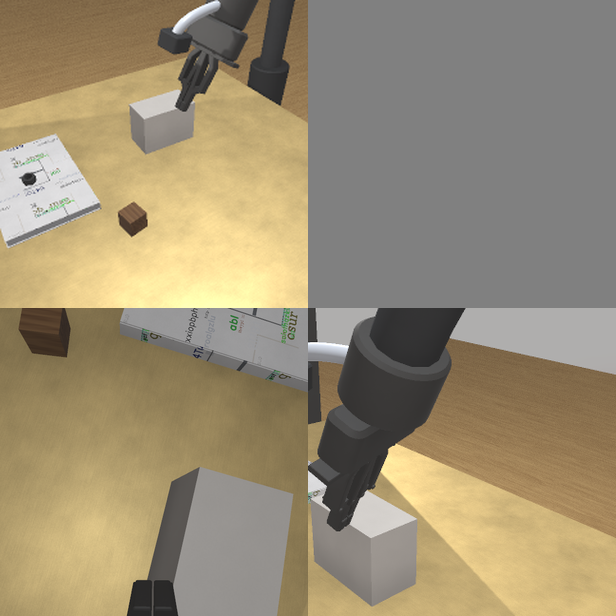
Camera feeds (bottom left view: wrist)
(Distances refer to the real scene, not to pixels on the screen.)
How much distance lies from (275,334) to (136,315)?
12.9cm

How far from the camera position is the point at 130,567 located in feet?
0.61

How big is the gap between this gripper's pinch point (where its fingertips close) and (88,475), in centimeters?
10.9

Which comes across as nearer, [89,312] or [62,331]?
[62,331]

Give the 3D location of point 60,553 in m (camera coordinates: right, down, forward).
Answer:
(-0.070, 0.068, 0.180)

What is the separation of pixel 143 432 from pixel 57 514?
94mm

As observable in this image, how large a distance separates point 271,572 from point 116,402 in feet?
0.54

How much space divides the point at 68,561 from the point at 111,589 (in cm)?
3.8

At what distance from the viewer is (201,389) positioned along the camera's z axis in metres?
0.22

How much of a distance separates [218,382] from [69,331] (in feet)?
0.46

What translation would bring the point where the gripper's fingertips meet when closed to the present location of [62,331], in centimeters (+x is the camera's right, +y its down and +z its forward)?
(-7.1, -16.3, 8.0)

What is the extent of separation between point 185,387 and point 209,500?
128 millimetres

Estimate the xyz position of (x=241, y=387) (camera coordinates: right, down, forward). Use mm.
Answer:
(82, -70, 227)

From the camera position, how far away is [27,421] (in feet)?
0.64

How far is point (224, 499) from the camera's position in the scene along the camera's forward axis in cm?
12.7

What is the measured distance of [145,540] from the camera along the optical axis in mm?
190

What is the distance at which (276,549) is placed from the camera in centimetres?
12.6

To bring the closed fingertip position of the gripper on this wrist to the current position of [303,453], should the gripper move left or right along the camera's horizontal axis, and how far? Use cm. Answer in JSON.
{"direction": "right", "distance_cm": 13.8}

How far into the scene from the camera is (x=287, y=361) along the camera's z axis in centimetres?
22.2

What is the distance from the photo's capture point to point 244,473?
0.21 meters

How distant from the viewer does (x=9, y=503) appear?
0.596ft

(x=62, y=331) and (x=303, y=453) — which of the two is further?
(x=303, y=453)

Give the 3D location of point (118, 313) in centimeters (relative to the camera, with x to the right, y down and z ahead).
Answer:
(-3.3, -13.8, 22.4)
